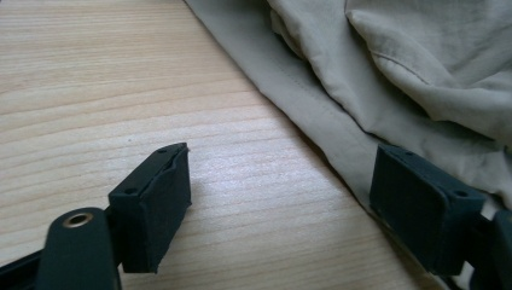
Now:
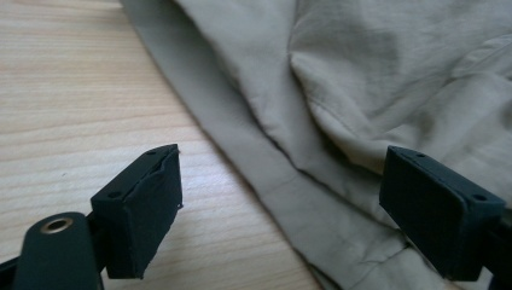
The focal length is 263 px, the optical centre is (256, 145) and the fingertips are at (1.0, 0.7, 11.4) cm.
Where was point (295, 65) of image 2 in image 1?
[357, 21]
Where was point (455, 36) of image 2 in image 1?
out of view
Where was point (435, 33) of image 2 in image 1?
out of view
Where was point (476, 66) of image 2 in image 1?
out of view
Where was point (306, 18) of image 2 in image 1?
out of view
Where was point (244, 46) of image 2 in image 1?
[303, 1]
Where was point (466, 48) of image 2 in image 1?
out of view
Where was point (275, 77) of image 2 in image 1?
[335, 37]
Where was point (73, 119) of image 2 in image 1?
[133, 88]
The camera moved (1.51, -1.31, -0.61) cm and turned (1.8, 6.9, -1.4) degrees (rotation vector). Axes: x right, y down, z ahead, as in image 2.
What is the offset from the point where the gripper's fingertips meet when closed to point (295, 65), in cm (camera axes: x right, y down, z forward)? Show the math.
Same point in image 1: (357, 21)
Lens distortion: small
Corrected for the turn = (357, 21) rotated by (-1.8, -6.9, 1.4) degrees = (324, 37)
Shift in x = 324 - 295 = 29 px
Pixels from centre = 324 - 256 = 68 px
Depth = (focal length · move right - pixels from centre · move ahead) / shift = (263 · 1.51 - 68 · (-0.61)) / 29 = (397.13 - (-41.48)) / 29 = 438.61 / 29 = 15.1 cm
Right of the camera = (x - centre x) · depth / focal length = (295 - 256) · 15.1 / 263 = 2.2 cm
Down from the camera = (y - centre y) · depth / focal length = (65 - 145) · 15.1 / 263 = -4.6 cm
From the fingertips = (right, down, depth) - fingertips = (2.2, -4.6, 15.1) - (1.0, 0.7, 11.4) = (1.2, -5.3, 3.7) cm
Would the fingertips close on that exact spot? no
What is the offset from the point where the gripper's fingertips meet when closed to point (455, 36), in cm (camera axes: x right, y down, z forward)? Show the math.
Same point in image 1: out of view, so can't triangulate
Estimated depth ≈ 13.5 cm
Right of the camera ≈ 10.4 cm
Down from the camera ≈ -5.6 cm
From the fingertips = (right, down, depth) - fingertips = (10.4, -5.6, 13.5) - (1.0, 0.7, 11.4) = (9.4, -6.3, 2.1) cm
Would the fingertips close on that exact spot? no
